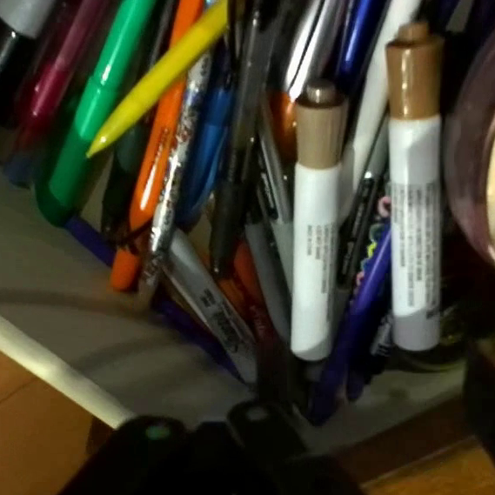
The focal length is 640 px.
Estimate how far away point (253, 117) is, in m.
0.211
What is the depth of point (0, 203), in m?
0.227
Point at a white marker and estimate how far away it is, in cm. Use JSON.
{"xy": [318, 109], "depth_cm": 20.4}
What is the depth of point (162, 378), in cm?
25.4
